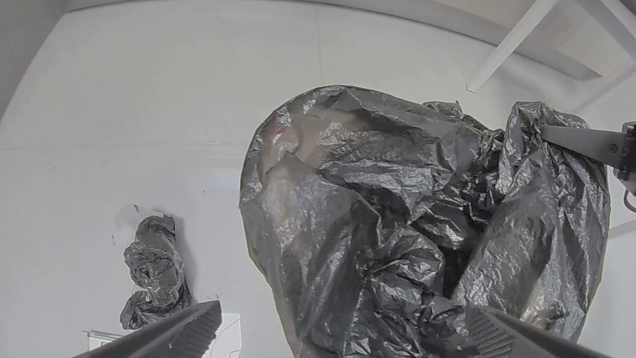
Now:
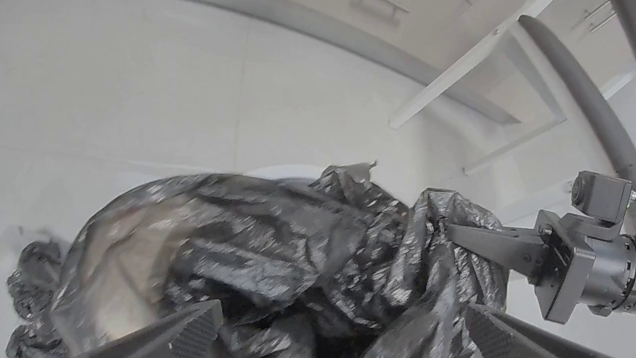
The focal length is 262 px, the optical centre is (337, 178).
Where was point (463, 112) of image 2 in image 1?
[540, 70]
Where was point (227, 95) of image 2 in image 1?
[310, 76]
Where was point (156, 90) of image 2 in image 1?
[244, 80]
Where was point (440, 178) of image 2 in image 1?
hidden
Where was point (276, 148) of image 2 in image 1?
hidden
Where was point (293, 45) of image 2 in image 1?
[362, 24]
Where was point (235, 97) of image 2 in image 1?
[318, 77]
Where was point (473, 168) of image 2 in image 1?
hidden
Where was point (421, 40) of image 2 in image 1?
[486, 0]
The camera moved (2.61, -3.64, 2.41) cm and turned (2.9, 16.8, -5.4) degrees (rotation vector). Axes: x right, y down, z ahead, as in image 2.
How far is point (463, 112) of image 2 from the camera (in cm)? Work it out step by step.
Match in image 1: (540, 70)
Lens distortion: too large to triangulate
Depth by eye ≈ 102.8 cm
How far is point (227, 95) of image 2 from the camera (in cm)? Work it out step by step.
Match in image 1: (310, 76)
Lens distortion: too large to triangulate
Depth by eye ≈ 48.5 cm
